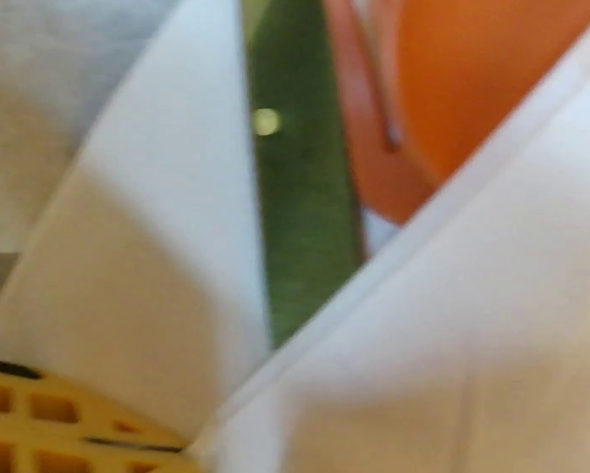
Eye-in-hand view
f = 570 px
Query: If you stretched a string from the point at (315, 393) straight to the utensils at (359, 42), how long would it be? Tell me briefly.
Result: roughly 0.054 m
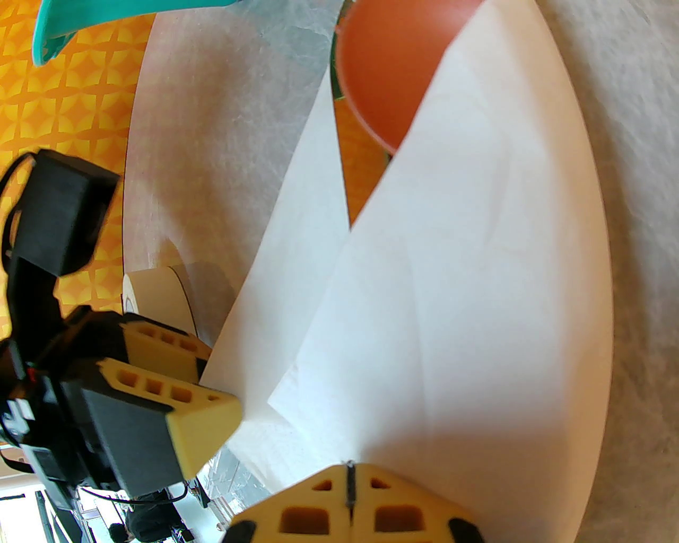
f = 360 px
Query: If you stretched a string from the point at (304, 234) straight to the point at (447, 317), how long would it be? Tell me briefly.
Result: roughly 0.062 m
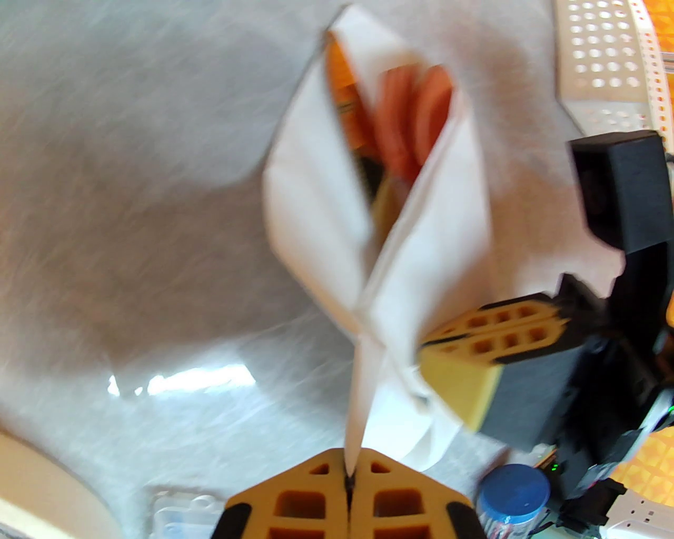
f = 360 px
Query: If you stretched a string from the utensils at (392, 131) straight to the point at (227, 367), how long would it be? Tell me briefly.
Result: roughly 0.108 m
